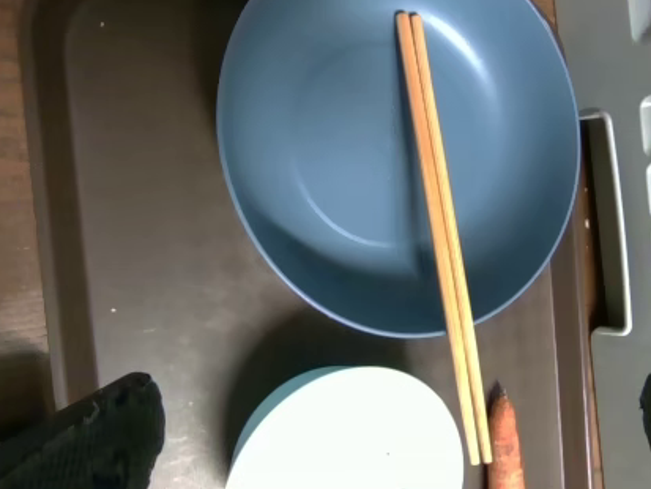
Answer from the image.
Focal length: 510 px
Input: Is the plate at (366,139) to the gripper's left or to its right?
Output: Left
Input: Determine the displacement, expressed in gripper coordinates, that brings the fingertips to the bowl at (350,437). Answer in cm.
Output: Left by 2.6 cm, down by 15.4 cm and forward by 12.3 cm
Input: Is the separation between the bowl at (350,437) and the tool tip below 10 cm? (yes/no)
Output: No
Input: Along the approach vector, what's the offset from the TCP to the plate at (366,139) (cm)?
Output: 20.8 cm
